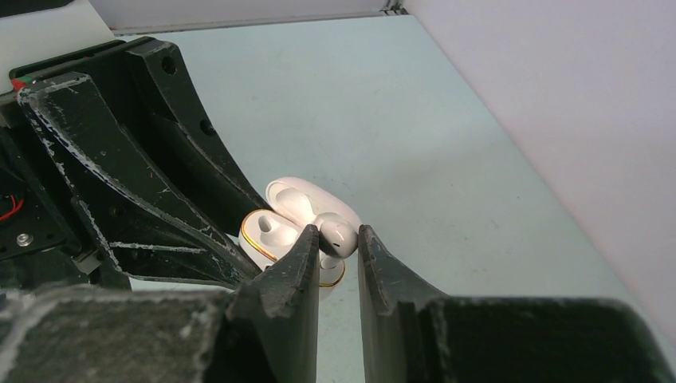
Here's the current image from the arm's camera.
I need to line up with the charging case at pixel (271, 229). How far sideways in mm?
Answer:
Estimate: 32 mm to the left.
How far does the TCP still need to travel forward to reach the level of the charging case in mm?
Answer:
Around 10 mm forward.
